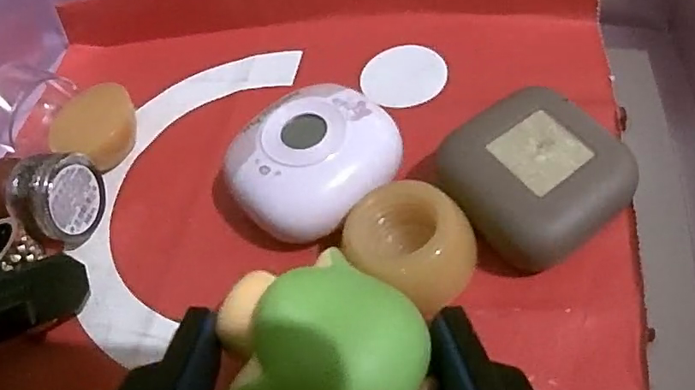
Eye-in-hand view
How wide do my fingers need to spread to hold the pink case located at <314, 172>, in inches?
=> 2.0
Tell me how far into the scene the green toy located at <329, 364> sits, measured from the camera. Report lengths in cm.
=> 9.5
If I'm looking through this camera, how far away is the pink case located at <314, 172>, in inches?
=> 5.6
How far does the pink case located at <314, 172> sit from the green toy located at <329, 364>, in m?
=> 0.060
